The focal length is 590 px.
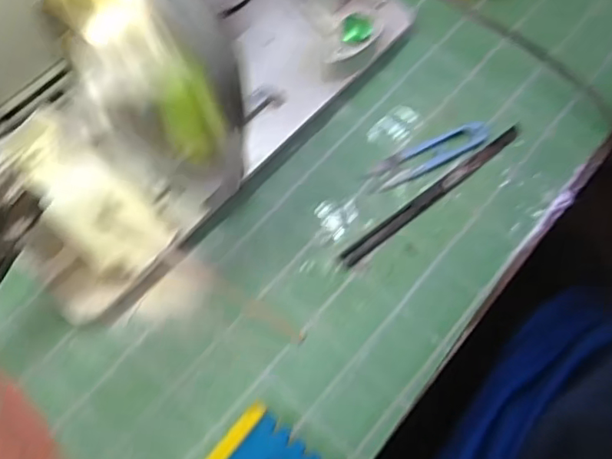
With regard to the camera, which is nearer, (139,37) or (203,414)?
(139,37)

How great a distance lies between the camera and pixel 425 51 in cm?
48.7

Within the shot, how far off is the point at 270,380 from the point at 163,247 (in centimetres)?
11.4

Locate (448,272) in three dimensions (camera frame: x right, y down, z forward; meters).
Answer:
(0.102, 0.031, 0.423)

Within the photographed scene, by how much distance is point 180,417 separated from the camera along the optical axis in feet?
1.257

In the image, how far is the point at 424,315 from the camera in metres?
0.411

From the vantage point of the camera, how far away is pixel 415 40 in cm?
48.7

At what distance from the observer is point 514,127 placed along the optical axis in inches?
18.34

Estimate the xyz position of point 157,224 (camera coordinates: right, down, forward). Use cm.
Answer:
(-10.1, -0.3, 40.1)

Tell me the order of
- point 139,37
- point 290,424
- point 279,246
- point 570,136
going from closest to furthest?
point 139,37 < point 290,424 < point 279,246 < point 570,136

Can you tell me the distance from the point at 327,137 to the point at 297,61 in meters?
0.068

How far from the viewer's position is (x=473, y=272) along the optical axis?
0.424 metres

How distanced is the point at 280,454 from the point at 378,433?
0.228 feet

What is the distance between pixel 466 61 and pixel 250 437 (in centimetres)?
34.1

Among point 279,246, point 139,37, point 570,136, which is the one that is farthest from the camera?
point 570,136

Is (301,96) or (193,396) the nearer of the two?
(193,396)

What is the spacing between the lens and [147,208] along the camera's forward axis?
40.3 cm

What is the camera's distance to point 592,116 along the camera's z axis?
475 millimetres

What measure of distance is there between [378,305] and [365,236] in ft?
0.172

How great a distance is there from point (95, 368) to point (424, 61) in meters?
0.346

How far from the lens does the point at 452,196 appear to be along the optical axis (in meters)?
0.442

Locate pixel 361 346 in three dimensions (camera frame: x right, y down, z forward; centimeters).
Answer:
(3.8, 8.0, 40.1)

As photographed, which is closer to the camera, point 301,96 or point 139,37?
point 139,37
